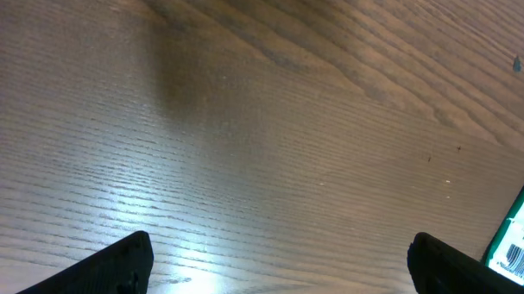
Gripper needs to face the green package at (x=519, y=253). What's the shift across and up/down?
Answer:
right: 27.9 centimetres and down: 17.8 centimetres
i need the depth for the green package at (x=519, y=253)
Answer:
32.1 centimetres
